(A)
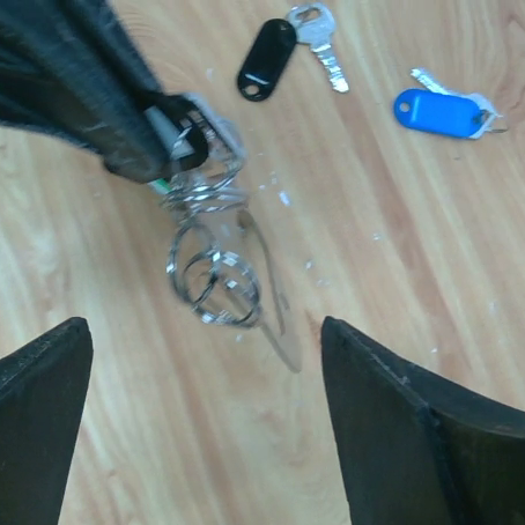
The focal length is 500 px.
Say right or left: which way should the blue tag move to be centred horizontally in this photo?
left
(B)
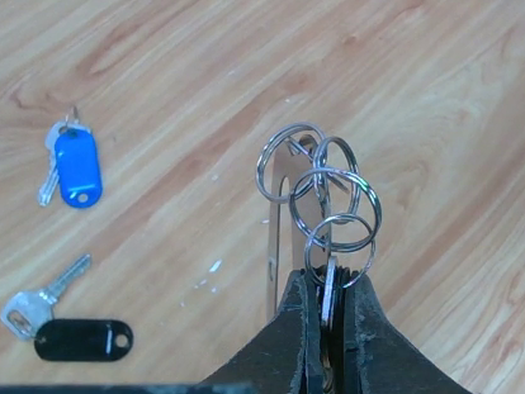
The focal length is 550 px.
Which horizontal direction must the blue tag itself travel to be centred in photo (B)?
right
